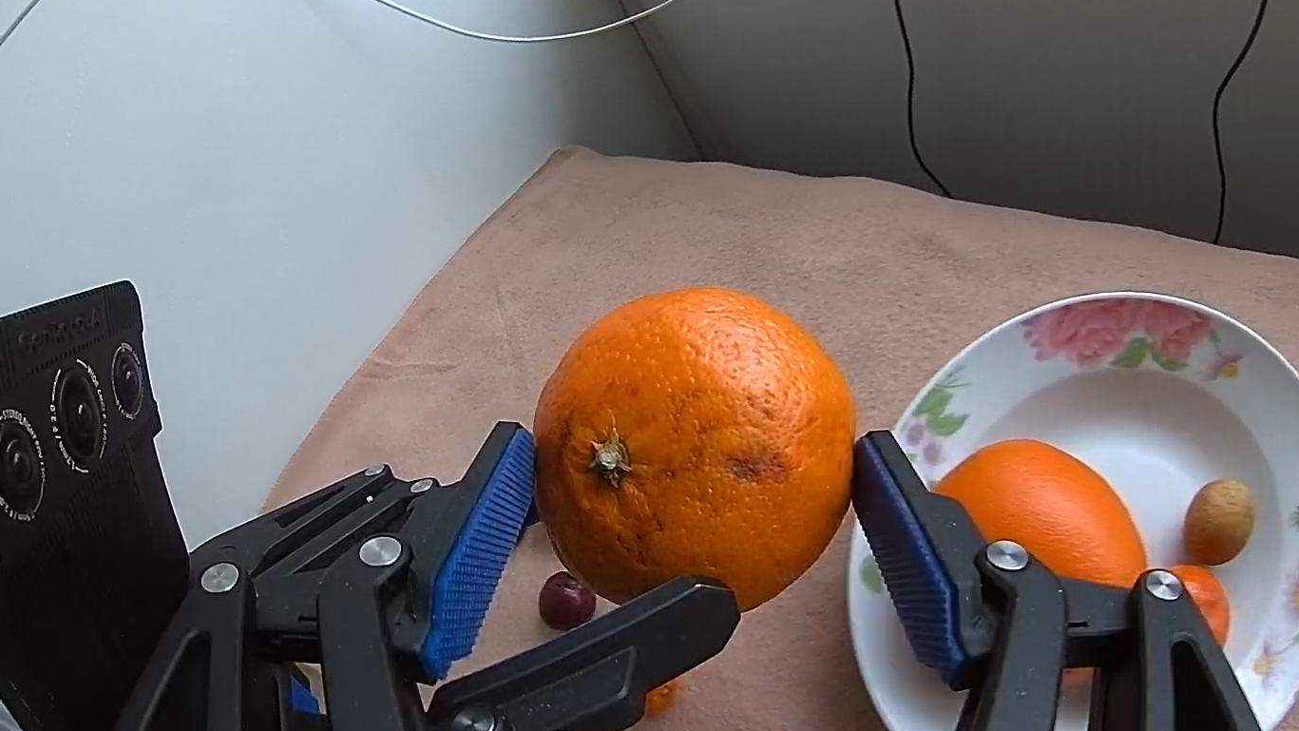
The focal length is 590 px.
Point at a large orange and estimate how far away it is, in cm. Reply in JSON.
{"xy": [692, 449], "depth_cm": 9.8}
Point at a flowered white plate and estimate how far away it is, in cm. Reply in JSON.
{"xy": [1157, 314], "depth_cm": 16.3}
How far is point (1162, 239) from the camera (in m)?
0.213
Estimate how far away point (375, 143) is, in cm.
37.3
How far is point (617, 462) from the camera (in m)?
0.099
